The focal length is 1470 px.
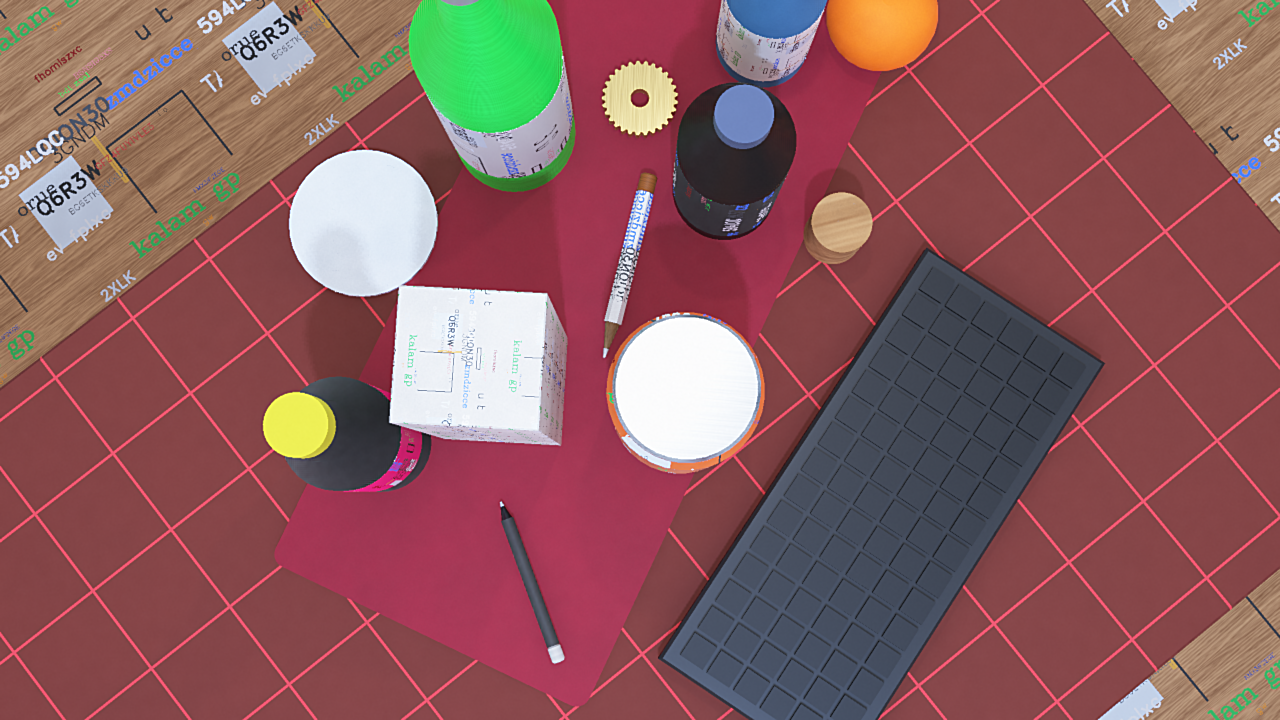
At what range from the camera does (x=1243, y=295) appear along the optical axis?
919 mm

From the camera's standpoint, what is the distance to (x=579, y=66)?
0.93 meters

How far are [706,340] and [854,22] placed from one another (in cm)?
23.8

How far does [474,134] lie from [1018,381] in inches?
14.34

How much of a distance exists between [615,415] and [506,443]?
0.14 m

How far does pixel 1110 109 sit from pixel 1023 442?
0.22 metres

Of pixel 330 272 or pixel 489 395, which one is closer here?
pixel 489 395

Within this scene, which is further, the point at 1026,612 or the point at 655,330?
the point at 1026,612

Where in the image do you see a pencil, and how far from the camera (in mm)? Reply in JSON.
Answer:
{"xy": [628, 257], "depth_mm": 909}

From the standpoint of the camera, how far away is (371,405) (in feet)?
2.49

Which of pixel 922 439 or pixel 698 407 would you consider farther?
pixel 922 439

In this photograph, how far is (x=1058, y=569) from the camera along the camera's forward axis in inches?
35.57

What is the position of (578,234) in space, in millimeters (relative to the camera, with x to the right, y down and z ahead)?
(-38, -79, 921)

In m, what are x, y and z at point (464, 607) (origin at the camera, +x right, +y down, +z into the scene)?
(-0.107, 0.151, 0.899)

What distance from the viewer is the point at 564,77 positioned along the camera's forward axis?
79.4cm

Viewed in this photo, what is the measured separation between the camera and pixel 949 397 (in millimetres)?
896

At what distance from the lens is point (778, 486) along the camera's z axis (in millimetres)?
894

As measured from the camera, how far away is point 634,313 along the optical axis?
3.005ft

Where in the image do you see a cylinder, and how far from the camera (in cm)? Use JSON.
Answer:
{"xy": [837, 228], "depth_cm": 87.6}
